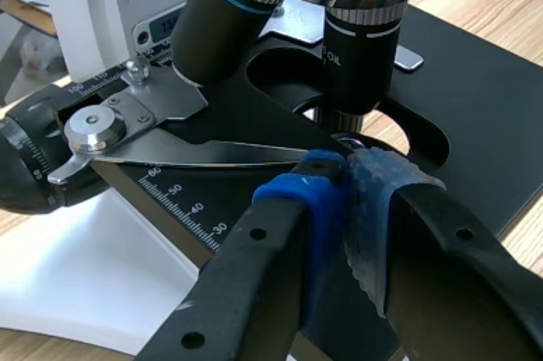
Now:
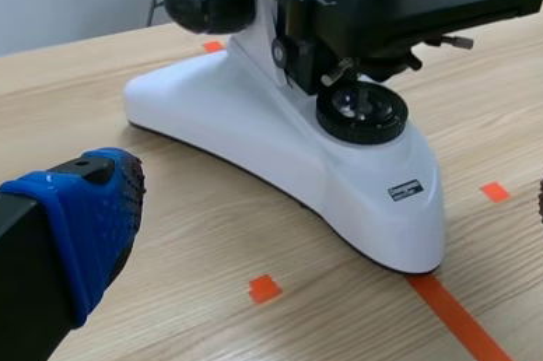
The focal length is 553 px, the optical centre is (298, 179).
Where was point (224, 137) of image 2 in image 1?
[130, 340]
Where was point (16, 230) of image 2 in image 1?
on the gripper
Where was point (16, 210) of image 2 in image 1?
on the gripper
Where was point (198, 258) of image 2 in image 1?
out of view
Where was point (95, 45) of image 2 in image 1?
out of view
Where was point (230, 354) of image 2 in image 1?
out of view
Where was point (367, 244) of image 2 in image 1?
out of view
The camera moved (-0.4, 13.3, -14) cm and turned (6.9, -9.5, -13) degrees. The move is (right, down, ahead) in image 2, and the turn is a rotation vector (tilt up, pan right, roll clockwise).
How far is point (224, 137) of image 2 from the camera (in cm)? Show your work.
Match in image 1: (130, 340)
Lens distortion: small
Corrected for the turn = (130, 340) rotated by (-6.9, 9.5, 13) degrees = (182, 374)
Shift in y = 374 - 137 = 237 px
Pixels from centre = 374 - 179 = 195 px
Depth = (focal length · move down - pixels from centre · move ahead) / shift = (553 · 13.3 - 195 · (-14)) / 237 = (7354.9 - (-2730)) / 237 = 10084.9 / 237 = 42.6 cm
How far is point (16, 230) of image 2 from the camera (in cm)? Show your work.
Match in image 1: it moves with the camera, so can't triangulate
Estimated depth ≈ 8.2 cm
